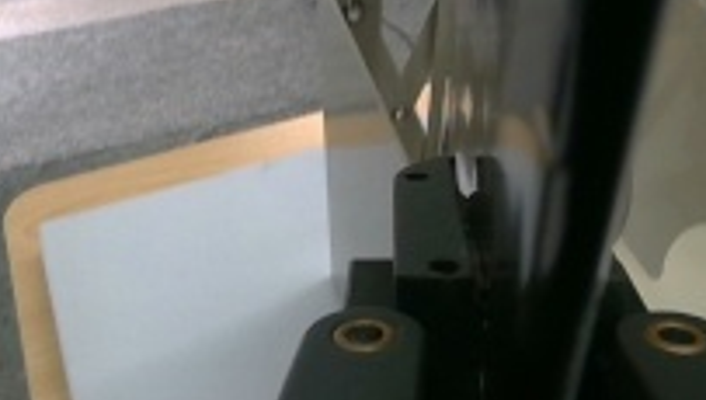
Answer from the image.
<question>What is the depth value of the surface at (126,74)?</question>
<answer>Maybe 1.5 meters.</answer>
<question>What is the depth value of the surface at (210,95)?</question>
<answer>Maybe 1.5 meters.</answer>
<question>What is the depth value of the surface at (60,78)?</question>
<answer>Maybe 1.5 meters.</answer>
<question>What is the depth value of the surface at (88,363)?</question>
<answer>Maybe 0.4 meters.</answer>
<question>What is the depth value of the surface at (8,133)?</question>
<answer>Maybe 1.4 meters.</answer>
